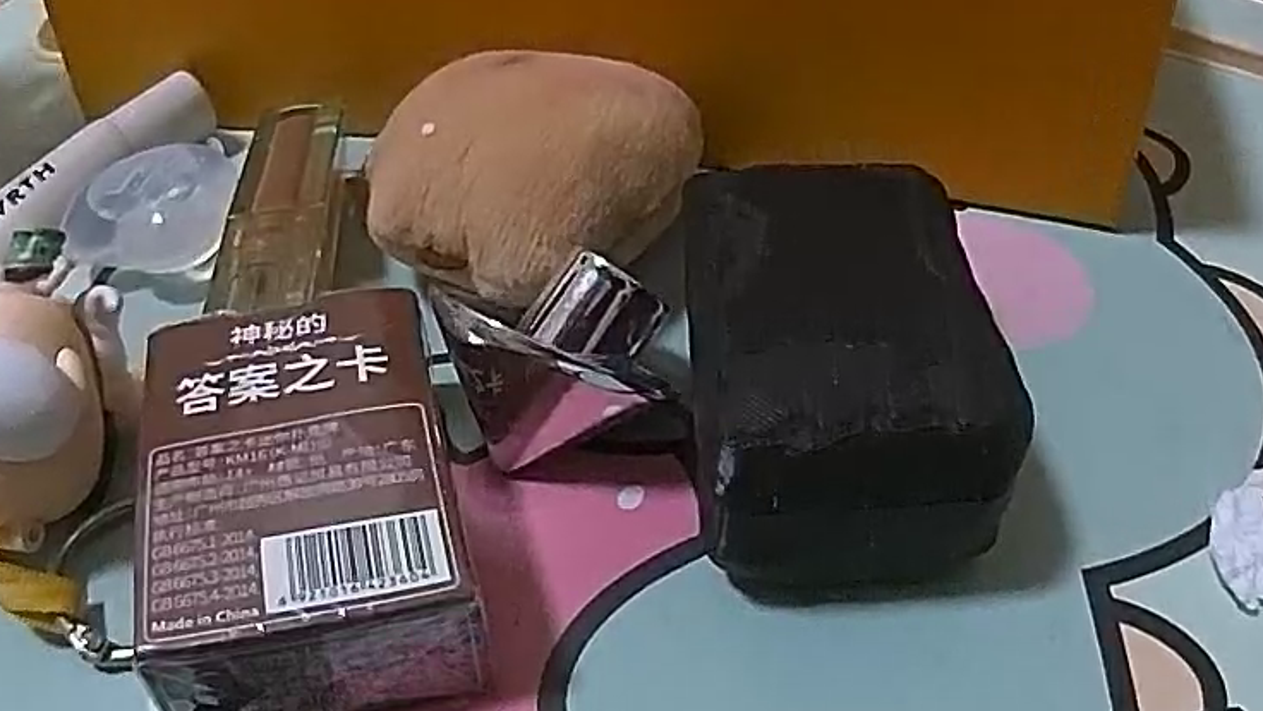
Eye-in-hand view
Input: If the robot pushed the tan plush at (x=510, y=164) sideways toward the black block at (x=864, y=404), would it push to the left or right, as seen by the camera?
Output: right
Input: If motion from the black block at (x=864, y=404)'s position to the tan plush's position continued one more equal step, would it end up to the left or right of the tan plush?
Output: left
